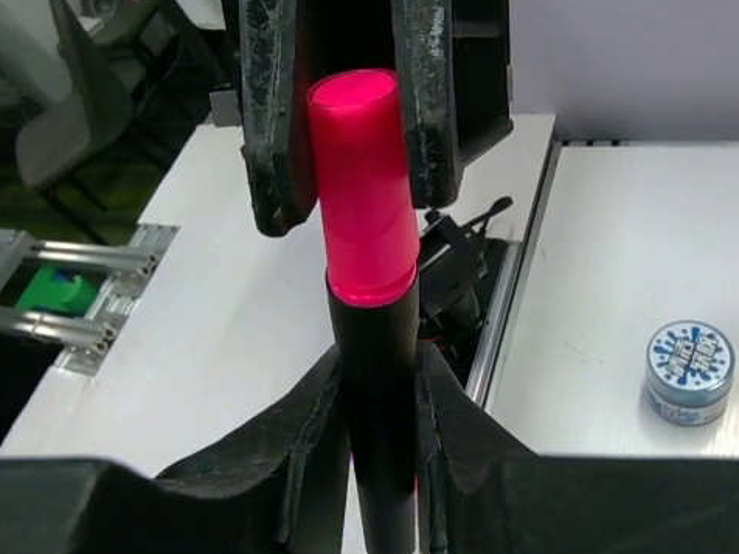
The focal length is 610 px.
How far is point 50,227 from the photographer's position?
259.1cm

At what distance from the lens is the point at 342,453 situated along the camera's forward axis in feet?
0.36

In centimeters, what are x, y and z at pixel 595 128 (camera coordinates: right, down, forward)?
(27.7, -18.3, 72.8)

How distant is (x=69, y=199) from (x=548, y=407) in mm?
2380

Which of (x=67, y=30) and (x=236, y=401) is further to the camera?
(x=67, y=30)

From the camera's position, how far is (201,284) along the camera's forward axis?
2.690 feet

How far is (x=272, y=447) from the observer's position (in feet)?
0.27

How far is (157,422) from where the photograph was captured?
2.358 feet

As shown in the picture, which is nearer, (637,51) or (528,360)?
(528,360)

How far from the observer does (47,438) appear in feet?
2.53

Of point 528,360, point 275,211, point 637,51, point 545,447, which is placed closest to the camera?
point 275,211

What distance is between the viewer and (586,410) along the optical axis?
0.54 metres

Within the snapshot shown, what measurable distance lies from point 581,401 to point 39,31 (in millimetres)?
2791

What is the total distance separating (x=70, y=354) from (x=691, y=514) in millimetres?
916

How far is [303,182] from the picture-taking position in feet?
0.30

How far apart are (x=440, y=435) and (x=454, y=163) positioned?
4.0 cm

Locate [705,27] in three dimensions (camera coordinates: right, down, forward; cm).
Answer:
(33.0, -24.6, 57.3)

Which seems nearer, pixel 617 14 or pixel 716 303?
pixel 716 303

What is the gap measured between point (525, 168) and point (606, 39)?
0.16m

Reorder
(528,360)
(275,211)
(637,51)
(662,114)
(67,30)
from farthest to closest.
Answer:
(67,30) > (662,114) > (637,51) > (528,360) > (275,211)

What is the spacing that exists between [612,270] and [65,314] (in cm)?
74.4

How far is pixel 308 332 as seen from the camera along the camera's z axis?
705mm

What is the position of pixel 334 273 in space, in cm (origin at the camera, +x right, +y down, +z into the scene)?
(-0.6, -0.1, 10.8)
